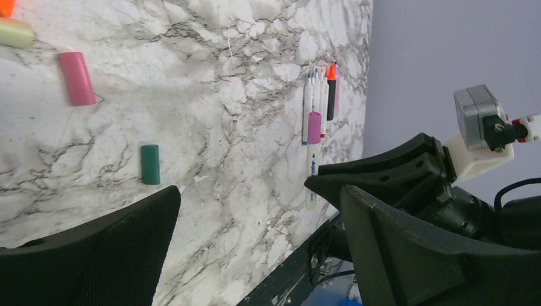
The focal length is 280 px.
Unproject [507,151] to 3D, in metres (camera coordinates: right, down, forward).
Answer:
(0.179, -0.004, 0.209)

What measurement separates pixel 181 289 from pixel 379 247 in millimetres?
227

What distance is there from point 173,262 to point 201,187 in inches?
2.84

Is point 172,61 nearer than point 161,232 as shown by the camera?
No

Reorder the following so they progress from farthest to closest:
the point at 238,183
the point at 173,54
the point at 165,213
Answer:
1. the point at 238,183
2. the point at 173,54
3. the point at 165,213

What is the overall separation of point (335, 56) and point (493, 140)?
0.372 meters

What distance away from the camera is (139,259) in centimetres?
10.2

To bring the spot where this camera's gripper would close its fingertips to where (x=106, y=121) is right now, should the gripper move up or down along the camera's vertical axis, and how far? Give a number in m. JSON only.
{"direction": "up", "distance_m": 0.042}

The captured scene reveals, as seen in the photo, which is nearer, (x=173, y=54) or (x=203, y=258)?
(x=173, y=54)

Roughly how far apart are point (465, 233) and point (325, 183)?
136 millimetres

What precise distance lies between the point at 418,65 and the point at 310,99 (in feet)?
1.484

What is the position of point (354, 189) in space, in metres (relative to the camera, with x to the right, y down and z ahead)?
(0.040, 0.016, 0.135)

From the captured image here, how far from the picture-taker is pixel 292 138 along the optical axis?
0.418m

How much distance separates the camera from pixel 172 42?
222mm

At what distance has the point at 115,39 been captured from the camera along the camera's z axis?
18.5 cm

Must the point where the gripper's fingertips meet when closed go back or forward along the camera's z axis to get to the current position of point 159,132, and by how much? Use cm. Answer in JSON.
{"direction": "forward", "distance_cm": 7.3}

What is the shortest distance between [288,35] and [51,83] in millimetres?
289

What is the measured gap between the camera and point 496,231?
24.8 cm

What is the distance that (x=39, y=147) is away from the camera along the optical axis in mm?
156

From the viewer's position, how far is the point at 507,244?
23.5 cm

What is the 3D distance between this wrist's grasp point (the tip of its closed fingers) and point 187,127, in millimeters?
126

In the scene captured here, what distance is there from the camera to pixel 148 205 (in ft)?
0.364

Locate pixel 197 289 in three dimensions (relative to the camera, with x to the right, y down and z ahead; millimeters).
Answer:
(-77, 136, 280)

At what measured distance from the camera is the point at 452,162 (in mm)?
244

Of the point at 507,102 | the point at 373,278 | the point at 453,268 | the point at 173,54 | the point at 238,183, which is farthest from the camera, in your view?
the point at 507,102

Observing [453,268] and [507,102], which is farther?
[507,102]

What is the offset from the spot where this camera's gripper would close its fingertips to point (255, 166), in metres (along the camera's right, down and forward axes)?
(-0.014, -0.007, 0.195)
